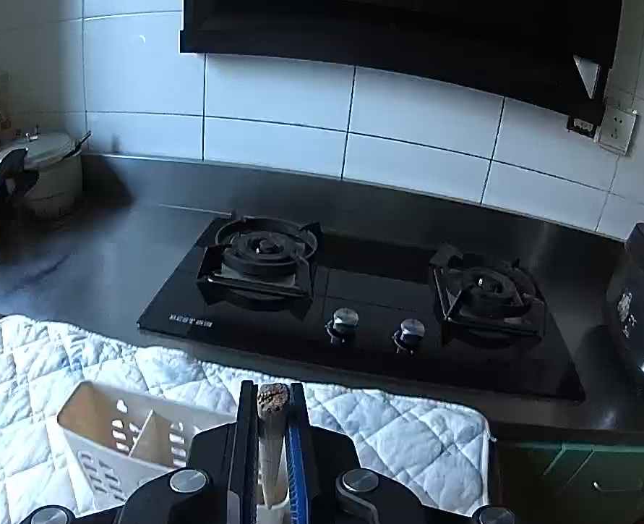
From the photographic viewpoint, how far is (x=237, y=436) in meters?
0.09

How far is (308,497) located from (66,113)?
1190 millimetres

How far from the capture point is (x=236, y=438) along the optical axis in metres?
0.09

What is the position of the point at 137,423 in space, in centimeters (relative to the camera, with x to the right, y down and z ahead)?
(-16.1, 14.4, 35.2)

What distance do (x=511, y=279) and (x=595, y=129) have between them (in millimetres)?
425

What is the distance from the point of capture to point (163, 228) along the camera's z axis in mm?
940

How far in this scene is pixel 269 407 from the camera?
0.354 feet

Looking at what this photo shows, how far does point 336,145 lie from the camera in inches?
37.88

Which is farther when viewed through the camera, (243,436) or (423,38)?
(423,38)

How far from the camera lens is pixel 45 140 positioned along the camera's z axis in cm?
85.9

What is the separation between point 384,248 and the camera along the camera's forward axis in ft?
3.20

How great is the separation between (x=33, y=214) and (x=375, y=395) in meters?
0.85

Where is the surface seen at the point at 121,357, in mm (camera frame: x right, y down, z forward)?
(-272, 129, 554)

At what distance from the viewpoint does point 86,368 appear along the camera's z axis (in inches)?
20.57

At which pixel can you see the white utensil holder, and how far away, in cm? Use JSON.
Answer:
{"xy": [121, 435], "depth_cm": 36.0}

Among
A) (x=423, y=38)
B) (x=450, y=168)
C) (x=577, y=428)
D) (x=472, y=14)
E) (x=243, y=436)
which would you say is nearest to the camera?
(x=243, y=436)

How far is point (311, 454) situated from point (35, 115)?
1.25 m

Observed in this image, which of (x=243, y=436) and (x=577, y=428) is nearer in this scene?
(x=243, y=436)
